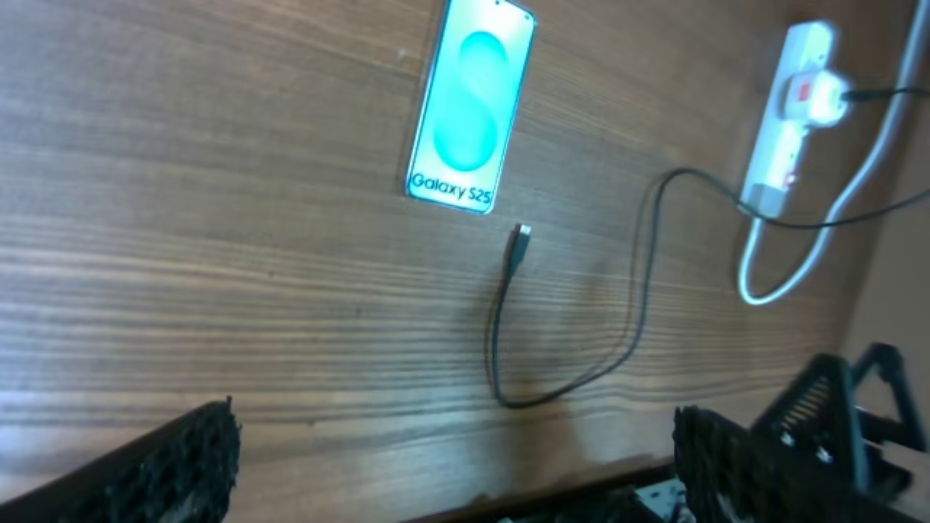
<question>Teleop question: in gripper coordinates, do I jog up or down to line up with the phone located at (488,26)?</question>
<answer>Up</answer>
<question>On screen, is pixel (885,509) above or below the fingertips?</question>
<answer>Below</answer>
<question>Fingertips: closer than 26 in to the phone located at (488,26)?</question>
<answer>Yep</answer>
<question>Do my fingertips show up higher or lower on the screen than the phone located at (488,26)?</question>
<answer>Lower</answer>
